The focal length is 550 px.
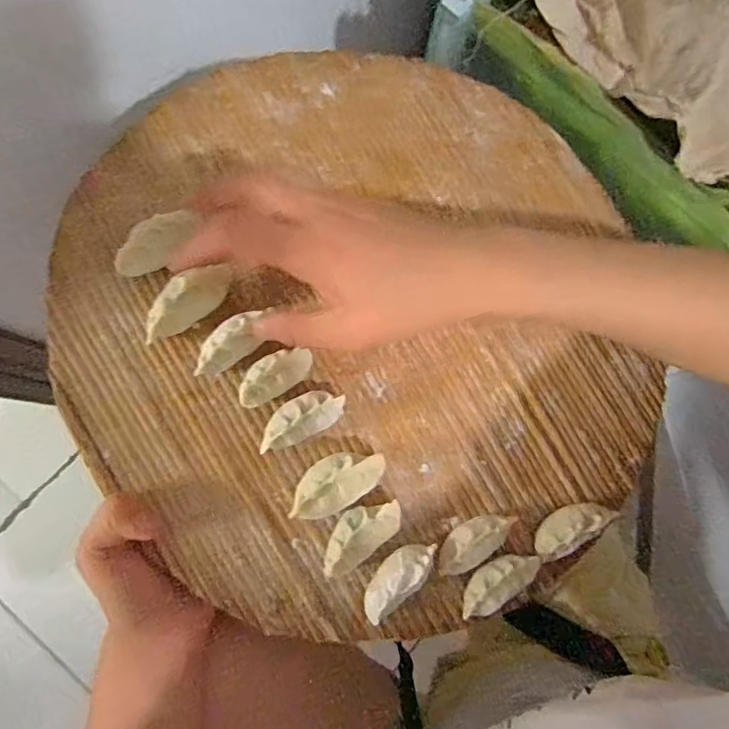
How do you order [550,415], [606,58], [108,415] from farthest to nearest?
[606,58]
[550,415]
[108,415]

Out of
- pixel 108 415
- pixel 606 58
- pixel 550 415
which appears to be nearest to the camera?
pixel 108 415

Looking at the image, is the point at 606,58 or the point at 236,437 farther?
the point at 606,58

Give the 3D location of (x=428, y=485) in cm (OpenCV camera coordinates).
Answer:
(4.2, 8.0, 36.4)

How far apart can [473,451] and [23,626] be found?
0.86 meters

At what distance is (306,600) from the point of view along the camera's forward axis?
333 millimetres

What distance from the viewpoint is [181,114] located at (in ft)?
1.25

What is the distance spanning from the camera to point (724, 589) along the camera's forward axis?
0.59 metres

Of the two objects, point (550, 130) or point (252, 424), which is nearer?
point (252, 424)

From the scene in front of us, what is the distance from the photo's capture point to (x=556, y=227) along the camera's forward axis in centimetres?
42.1

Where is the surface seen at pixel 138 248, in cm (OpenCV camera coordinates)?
(-13.4, -6.8, 32.5)

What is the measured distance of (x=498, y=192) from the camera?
41.5 cm

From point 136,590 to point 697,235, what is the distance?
0.47 meters

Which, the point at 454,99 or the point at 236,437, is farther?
the point at 454,99

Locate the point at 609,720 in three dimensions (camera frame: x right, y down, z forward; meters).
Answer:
(0.117, 0.171, 0.264)

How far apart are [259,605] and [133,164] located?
0.963 feet

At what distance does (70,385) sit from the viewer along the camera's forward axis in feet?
1.06

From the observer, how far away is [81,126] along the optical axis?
403 mm

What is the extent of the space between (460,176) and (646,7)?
0.711ft

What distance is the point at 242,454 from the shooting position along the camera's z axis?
1.118 ft

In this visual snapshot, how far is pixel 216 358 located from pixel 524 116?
30.9 centimetres

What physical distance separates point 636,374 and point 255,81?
35.3 centimetres

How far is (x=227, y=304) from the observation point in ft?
1.16
